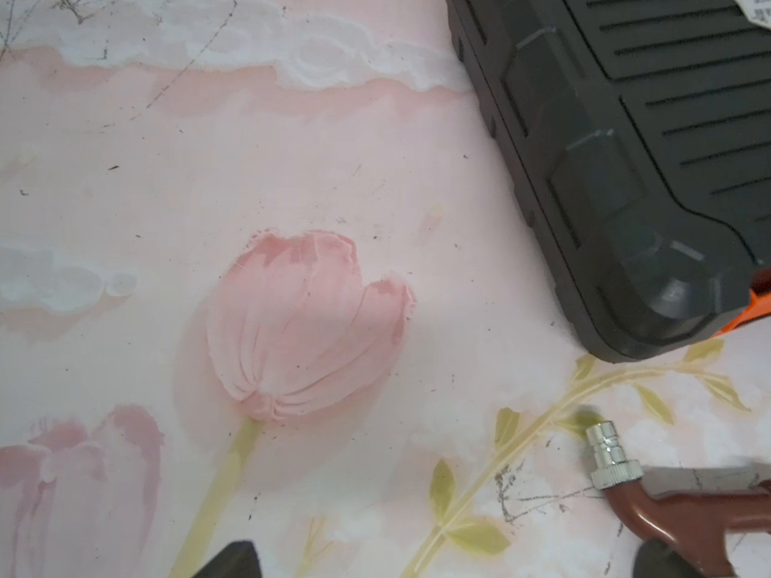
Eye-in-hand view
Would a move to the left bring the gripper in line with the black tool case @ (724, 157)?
no
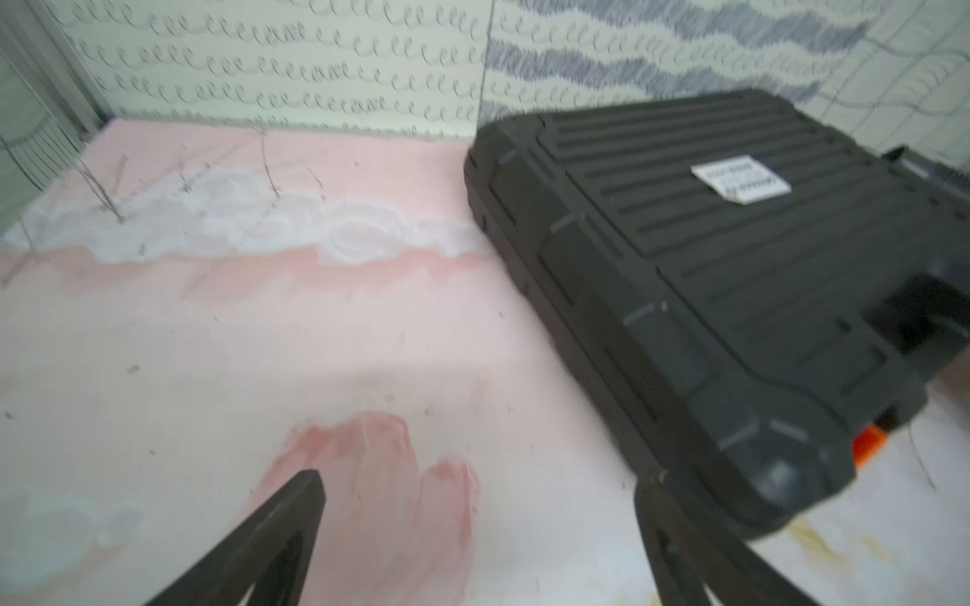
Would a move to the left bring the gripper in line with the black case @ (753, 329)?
no
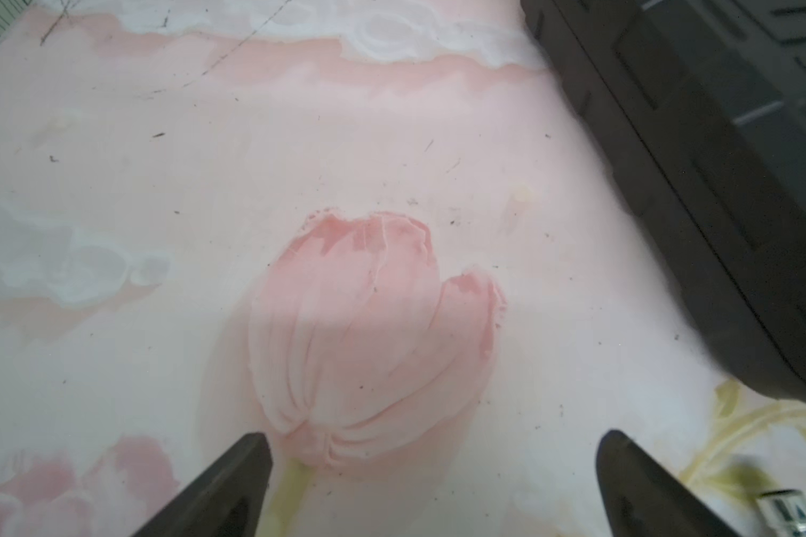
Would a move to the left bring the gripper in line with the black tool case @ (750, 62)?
no
